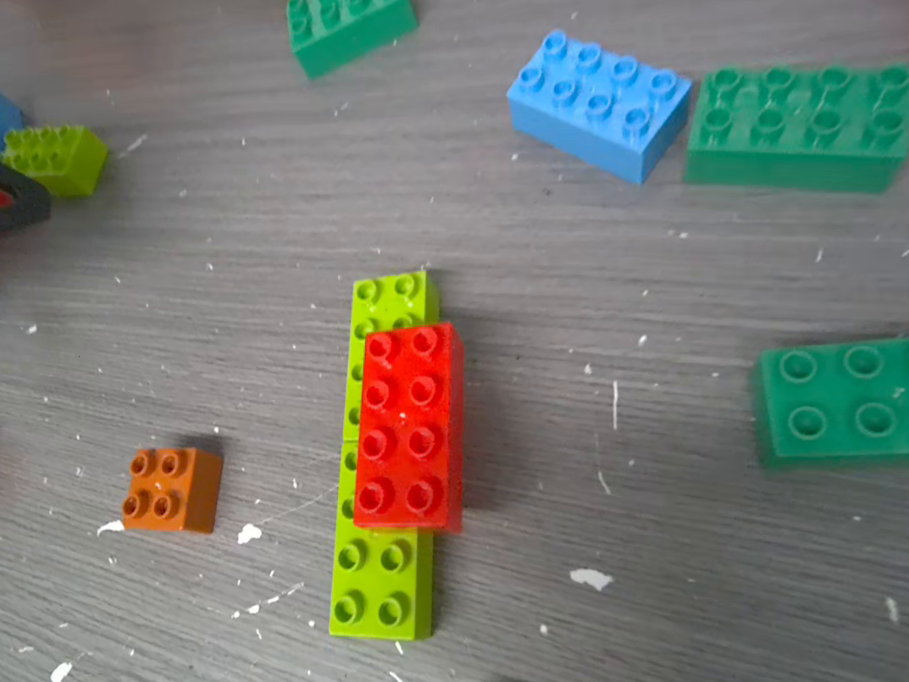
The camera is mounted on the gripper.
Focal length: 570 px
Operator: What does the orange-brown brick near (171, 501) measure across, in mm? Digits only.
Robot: 37
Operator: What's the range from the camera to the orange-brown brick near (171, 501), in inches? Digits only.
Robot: 9
